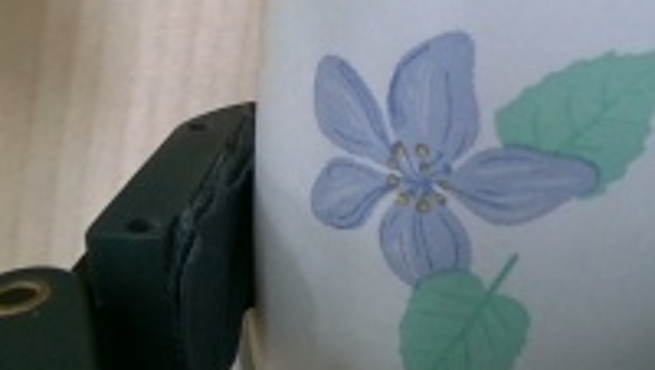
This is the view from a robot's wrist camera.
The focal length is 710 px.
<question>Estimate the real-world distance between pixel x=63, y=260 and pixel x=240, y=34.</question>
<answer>approx. 2.5 inches</answer>
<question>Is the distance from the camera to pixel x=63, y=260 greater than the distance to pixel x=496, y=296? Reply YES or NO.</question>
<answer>YES</answer>
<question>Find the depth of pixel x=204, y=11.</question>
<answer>approx. 6.7 inches</answer>
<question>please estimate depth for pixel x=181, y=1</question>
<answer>approx. 6.7 inches</answer>
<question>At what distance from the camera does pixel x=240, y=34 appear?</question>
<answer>approx. 6.6 inches</answer>
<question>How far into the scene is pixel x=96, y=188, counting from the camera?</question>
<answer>approx. 6.5 inches</answer>
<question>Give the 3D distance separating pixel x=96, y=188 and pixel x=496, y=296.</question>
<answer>approx. 4.8 inches</answer>
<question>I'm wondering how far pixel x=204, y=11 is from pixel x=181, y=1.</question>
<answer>approx. 0.2 inches</answer>
